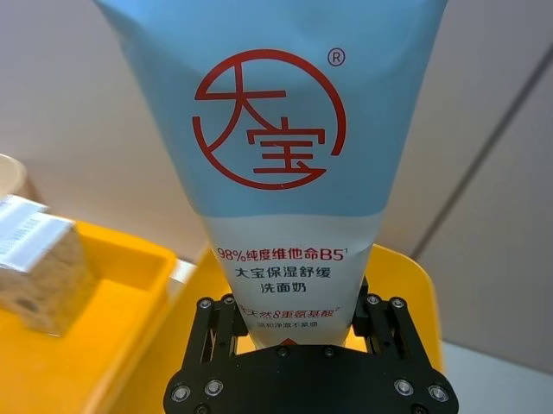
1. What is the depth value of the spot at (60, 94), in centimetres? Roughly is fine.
The camera is separated from the spot at (60, 94) by 32 cm.
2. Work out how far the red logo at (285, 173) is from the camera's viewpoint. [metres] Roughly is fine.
The estimated depth of the red logo at (285, 173) from the camera is 0.09 m.
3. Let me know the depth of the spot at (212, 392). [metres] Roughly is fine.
The estimated depth of the spot at (212, 392) from the camera is 0.11 m.
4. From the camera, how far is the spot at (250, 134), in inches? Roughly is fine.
From the lens, the spot at (250, 134) is about 3 in away.
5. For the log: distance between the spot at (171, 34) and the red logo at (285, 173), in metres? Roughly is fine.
The straight-line distance between the spot at (171, 34) and the red logo at (285, 173) is 0.04 m.
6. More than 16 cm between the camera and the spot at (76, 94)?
yes
